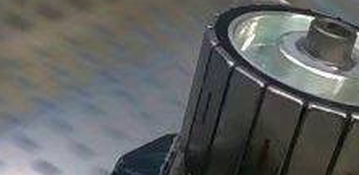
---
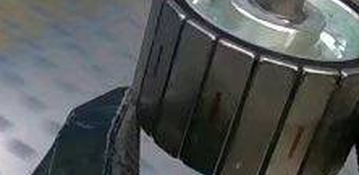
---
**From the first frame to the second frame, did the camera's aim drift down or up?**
Down.

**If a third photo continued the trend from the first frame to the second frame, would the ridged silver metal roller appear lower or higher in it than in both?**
Higher.

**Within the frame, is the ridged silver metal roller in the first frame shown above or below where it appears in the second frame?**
Below.

